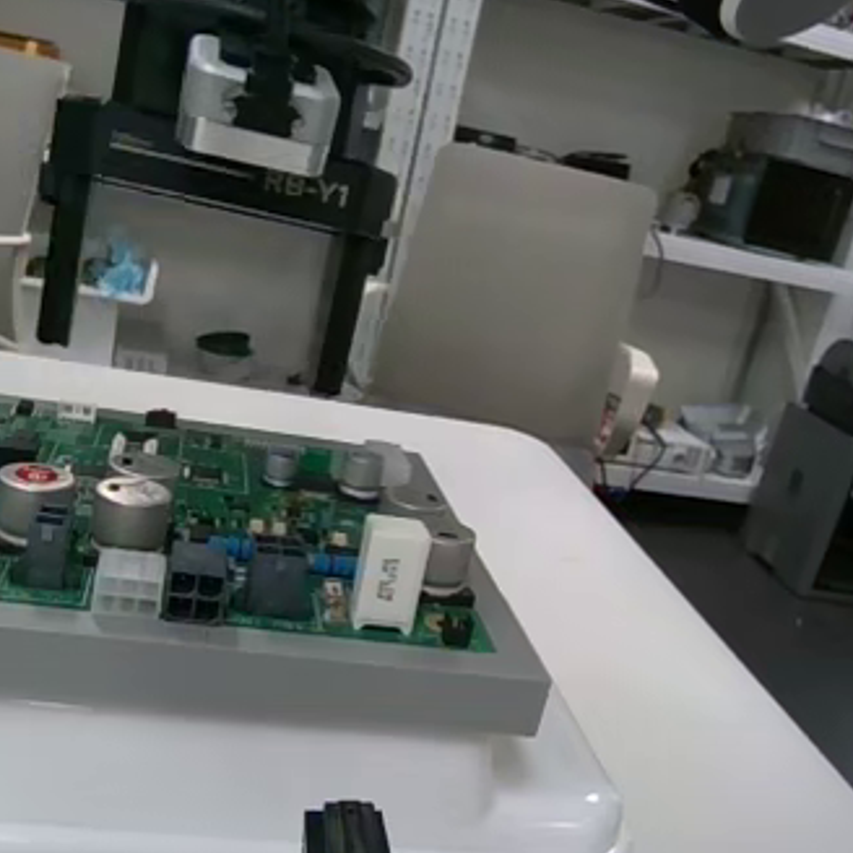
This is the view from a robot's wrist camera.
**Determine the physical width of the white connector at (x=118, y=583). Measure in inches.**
It measures about 0.6 inches.

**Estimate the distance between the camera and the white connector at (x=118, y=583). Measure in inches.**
It's roughly 8.7 inches from the lens.

